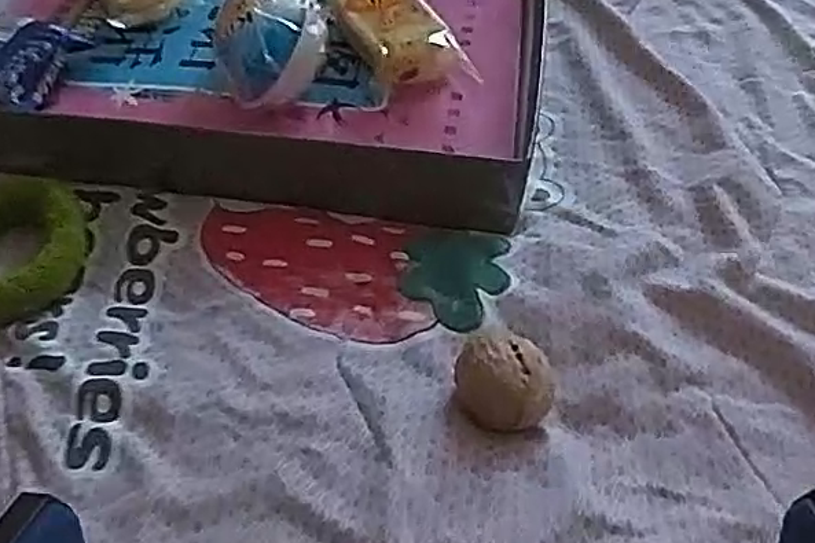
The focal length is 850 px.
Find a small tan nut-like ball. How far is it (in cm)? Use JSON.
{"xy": [502, 375], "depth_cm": 25.7}
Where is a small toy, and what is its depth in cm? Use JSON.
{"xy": [274, 28], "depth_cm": 33.3}
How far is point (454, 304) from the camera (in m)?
0.303
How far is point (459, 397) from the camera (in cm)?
26.6
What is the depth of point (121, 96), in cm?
36.9
